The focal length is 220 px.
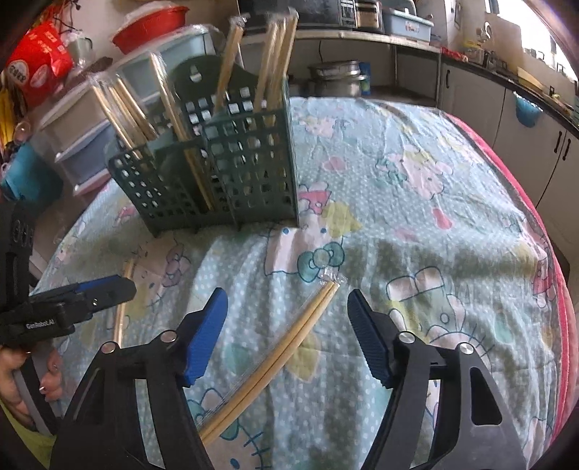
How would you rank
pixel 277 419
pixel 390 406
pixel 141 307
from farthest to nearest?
pixel 141 307 > pixel 277 419 > pixel 390 406

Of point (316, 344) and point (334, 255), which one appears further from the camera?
point (334, 255)

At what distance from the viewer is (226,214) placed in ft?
0.673

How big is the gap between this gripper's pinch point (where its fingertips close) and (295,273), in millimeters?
41

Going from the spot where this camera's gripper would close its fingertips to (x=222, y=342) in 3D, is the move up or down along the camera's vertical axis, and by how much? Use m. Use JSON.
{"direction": "down", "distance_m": 0.037}

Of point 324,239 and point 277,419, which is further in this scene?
point 324,239

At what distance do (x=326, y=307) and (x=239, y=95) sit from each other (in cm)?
20.1

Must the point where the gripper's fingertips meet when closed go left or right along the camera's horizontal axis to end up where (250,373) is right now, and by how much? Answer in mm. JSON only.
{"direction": "left", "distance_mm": 25}

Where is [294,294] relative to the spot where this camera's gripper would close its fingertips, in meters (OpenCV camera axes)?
(0.004, 0.005, 0.029)

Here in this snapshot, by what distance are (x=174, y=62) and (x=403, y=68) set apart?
1.578 m

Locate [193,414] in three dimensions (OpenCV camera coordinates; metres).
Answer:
(-0.063, 0.119, 0.104)

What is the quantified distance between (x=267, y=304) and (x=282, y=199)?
3.49 inches

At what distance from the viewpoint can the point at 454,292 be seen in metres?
0.134

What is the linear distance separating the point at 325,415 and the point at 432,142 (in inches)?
15.27

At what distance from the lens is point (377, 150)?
0.274 metres

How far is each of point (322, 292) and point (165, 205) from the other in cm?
17.0

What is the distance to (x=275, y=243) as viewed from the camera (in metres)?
0.192

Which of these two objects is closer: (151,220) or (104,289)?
(104,289)

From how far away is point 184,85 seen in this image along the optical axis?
6.50 inches

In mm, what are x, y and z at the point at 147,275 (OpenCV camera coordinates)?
(-139, 38, 188)

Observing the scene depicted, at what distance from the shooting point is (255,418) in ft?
0.335

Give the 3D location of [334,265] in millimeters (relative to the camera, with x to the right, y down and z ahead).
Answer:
(36, 22, 168)

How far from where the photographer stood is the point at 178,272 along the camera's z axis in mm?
185

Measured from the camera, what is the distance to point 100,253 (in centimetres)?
22.3

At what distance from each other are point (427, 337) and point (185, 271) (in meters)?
0.202

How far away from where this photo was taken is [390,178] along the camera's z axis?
0.232 meters

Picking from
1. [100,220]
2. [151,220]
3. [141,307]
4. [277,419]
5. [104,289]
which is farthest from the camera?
[100,220]
